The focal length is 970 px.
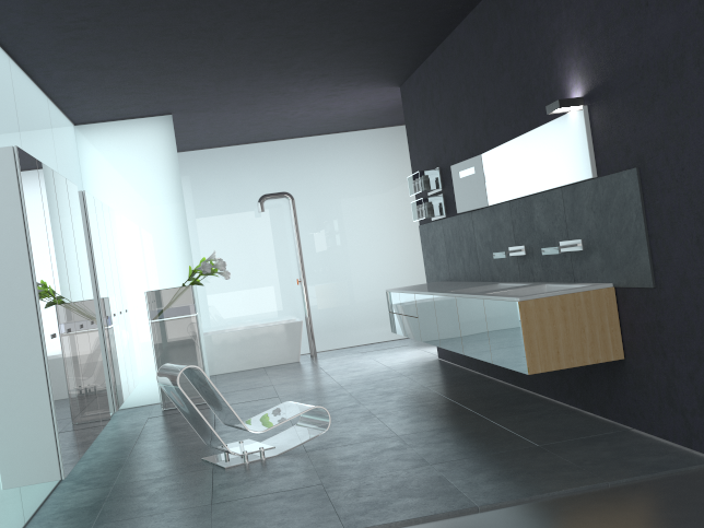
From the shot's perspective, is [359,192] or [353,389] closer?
[353,389]

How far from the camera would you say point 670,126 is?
230 inches

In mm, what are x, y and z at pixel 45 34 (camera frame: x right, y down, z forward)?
(-2605, -1952, 8316)

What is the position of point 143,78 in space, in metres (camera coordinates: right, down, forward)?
(-2.25, -2.01, 10.55)

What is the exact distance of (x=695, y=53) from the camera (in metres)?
5.42

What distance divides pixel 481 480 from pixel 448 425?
2.05 m

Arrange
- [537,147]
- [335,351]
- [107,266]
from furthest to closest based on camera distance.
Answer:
[335,351], [107,266], [537,147]

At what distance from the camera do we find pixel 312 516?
594 centimetres

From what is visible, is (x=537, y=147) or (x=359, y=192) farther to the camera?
(x=359, y=192)

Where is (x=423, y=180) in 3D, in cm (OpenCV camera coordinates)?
(87, -101, 1174)

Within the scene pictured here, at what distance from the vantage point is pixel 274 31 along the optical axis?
9279 mm

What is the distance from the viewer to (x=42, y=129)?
1012 centimetres

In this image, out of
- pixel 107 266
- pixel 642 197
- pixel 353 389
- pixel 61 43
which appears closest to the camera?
pixel 642 197

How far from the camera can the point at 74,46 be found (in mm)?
8842

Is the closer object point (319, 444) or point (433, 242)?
point (319, 444)

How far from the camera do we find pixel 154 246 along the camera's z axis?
1289 cm

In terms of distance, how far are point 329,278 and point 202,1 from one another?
9.43 metres

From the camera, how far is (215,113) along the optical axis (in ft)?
44.0

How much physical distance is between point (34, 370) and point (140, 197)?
6693mm

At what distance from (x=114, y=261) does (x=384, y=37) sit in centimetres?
411

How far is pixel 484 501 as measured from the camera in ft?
18.7

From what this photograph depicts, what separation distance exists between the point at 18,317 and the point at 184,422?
183 inches

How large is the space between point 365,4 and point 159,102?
13.6 ft
